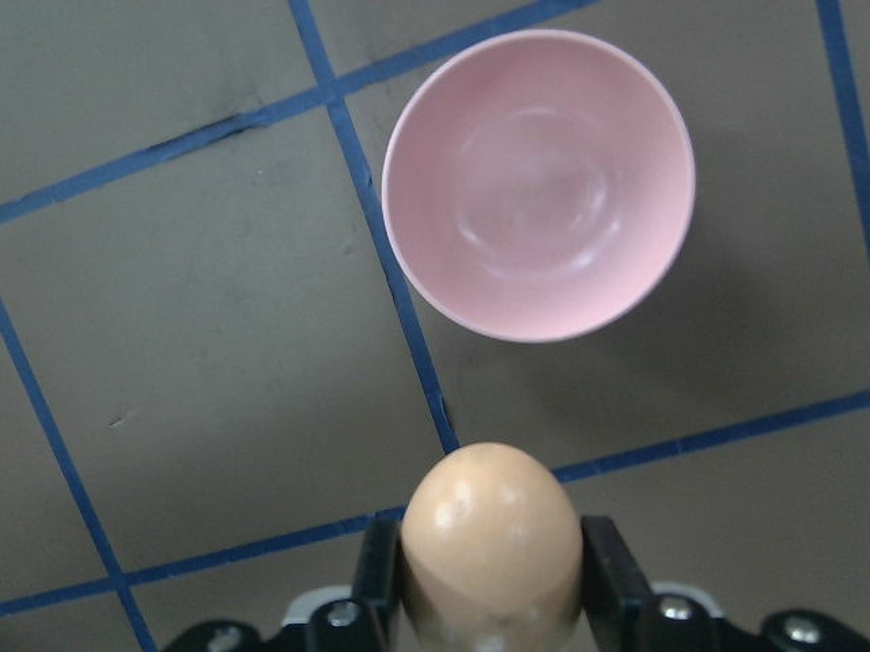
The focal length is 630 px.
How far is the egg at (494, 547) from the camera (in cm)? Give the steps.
Actual span: about 4.0 cm
Edge pixels: (403, 547), (581, 547)
Span in pixels = 581 - 403 = 178 px
Distance from the camera = focal length * actual span / span in pixels = 630 * 4.0 / 178 = 14.2 cm
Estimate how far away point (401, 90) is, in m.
0.325
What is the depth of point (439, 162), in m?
0.311
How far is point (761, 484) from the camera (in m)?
0.345
